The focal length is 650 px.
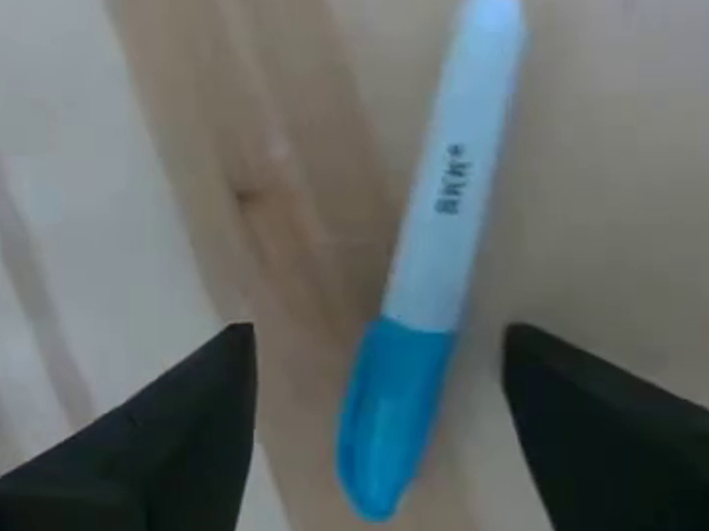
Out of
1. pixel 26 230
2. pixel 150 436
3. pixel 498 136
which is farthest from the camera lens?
pixel 26 230

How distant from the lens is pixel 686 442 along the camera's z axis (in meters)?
0.068

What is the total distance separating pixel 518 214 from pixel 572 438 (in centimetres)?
3.1

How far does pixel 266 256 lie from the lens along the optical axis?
104mm

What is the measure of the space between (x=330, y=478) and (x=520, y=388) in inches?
1.45

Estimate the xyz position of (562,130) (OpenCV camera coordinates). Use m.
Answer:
(0.028, -0.018, 0.089)

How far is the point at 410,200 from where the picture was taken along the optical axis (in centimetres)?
9.5

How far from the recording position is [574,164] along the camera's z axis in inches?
3.54

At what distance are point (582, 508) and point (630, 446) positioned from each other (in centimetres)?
1.6

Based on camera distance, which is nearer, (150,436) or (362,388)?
(150,436)

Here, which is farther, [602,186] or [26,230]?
[26,230]

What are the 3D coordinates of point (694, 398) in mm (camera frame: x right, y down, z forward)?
(48, 19, 96)

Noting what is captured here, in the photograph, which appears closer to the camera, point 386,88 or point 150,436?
point 150,436

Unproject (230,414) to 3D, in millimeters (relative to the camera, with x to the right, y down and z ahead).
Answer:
(-16, 19, 85)

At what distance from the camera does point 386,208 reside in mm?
97

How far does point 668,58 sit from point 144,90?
0.246 feet

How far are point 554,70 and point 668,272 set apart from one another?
3.2 cm

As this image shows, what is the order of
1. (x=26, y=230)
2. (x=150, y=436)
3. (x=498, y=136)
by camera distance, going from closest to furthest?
(x=150, y=436)
(x=498, y=136)
(x=26, y=230)

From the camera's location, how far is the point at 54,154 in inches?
4.20

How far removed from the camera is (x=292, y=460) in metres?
0.114

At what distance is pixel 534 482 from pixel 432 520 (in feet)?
0.061

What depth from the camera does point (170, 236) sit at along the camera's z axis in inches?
4.20

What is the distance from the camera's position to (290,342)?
0.353 feet
